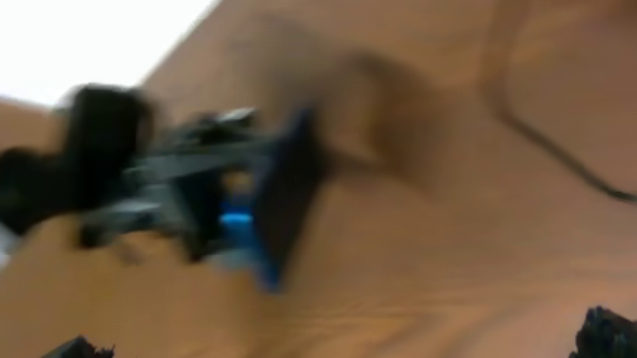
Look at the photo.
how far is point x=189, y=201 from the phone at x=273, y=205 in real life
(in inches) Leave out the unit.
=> 2.9
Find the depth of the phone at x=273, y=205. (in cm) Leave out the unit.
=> 31.7
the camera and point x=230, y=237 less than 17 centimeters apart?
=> no
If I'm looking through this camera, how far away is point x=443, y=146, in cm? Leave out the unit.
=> 41.1
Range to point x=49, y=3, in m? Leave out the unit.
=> 0.744
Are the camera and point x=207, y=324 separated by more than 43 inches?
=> no
